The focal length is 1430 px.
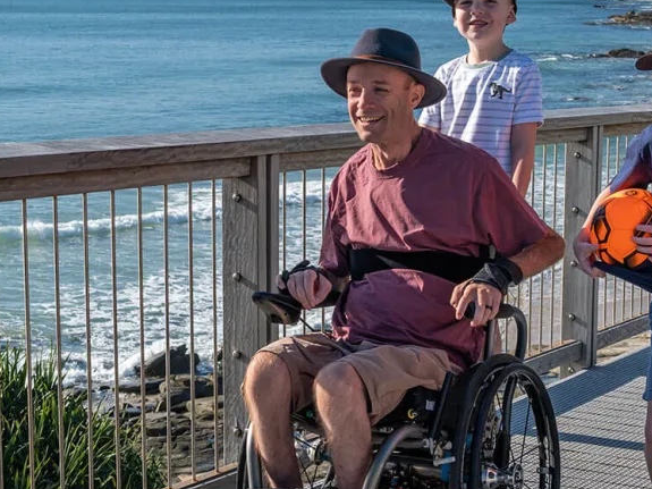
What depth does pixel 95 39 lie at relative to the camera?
62.5 metres

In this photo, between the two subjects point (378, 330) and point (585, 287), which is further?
point (585, 287)

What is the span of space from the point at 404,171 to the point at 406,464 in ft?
1.99

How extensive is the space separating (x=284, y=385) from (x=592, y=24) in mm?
69920

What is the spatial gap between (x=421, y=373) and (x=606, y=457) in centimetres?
159

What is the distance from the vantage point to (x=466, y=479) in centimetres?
285

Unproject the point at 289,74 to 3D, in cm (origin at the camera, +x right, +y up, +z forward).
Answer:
(-125, 586, 4899)

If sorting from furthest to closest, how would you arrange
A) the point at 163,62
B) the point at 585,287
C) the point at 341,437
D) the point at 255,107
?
1. the point at 163,62
2. the point at 255,107
3. the point at 585,287
4. the point at 341,437

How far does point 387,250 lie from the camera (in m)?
3.01

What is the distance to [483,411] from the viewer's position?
2.86 metres

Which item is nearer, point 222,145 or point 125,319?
point 222,145

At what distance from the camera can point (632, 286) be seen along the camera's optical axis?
225 inches

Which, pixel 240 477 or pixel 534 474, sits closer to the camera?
pixel 240 477

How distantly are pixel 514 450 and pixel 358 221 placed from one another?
1.65 meters

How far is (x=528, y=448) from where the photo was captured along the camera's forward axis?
4.38 meters

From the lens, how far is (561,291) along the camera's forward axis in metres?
5.21

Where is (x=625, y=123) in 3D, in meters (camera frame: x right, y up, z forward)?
(1.07, 0.43, 5.07)

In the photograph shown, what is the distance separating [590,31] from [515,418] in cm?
6357

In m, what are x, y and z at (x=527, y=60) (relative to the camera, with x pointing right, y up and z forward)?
(0.51, 0.47, 3.60)

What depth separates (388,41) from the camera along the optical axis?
296 centimetres

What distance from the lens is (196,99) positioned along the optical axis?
43795 mm

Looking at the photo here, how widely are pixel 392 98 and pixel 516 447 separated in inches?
72.2

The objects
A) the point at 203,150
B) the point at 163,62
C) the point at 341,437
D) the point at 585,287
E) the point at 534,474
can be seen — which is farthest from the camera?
the point at 163,62
